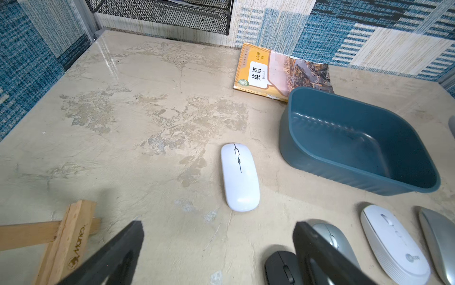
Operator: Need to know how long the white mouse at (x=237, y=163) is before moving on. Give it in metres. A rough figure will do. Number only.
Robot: 0.11
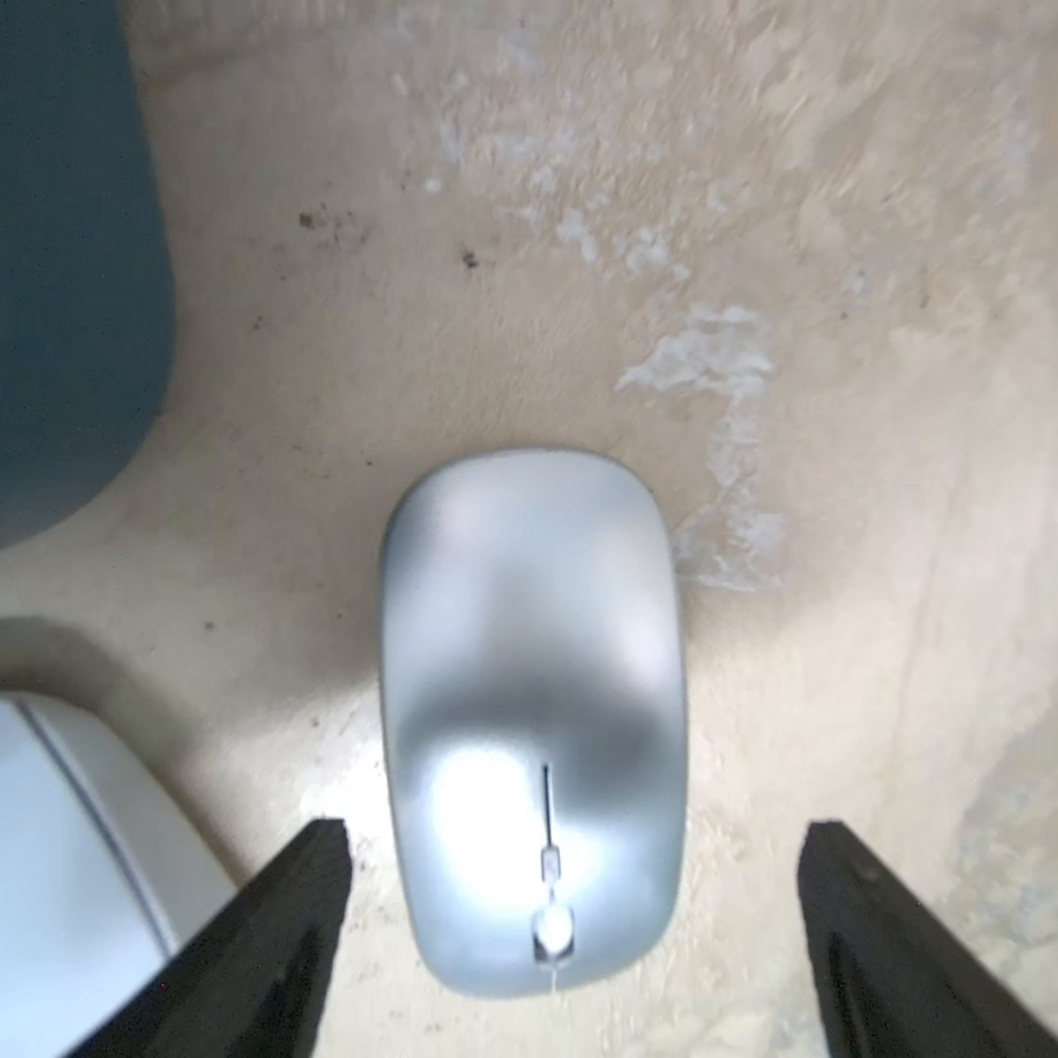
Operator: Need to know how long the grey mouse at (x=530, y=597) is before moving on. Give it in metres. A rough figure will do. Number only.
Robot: 0.10
